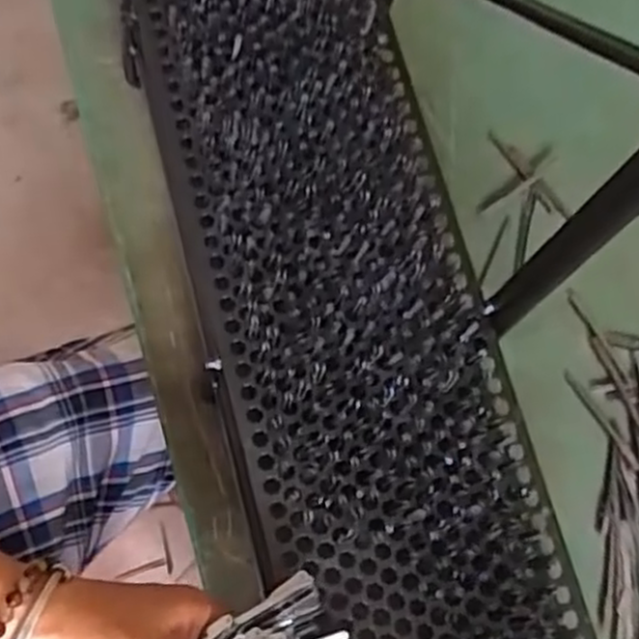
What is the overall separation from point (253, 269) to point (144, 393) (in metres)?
0.156

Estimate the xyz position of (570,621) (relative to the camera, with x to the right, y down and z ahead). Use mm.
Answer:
(117, 141, 357)

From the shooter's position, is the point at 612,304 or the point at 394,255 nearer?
the point at 394,255

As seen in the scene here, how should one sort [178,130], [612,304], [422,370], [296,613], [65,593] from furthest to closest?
[612,304] → [178,130] → [422,370] → [296,613] → [65,593]

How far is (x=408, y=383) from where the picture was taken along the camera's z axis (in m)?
0.381

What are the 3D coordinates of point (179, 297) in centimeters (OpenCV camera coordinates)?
(-8.5, -1.2, 46.4)

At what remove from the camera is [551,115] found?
1.804 feet

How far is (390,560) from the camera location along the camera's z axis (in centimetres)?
35.3

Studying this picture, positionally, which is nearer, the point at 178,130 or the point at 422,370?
the point at 422,370

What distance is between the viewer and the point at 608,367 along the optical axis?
0.494 m

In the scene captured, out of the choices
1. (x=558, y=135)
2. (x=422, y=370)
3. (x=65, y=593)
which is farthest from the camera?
(x=558, y=135)

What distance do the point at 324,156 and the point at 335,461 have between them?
16.2 cm

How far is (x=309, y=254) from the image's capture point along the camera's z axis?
15.89 inches

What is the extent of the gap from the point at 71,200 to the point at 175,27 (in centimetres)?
75.9

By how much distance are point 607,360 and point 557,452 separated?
0.229 feet

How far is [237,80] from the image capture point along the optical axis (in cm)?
43.4

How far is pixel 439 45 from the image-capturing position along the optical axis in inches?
22.09

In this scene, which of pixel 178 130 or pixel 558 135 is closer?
pixel 178 130

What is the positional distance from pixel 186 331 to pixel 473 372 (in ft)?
0.556

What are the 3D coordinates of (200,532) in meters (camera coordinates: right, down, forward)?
(-0.067, 0.119, 0.417)

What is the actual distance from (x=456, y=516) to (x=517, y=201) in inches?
9.60

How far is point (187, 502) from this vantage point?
16.60 inches

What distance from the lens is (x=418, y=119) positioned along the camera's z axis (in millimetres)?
457
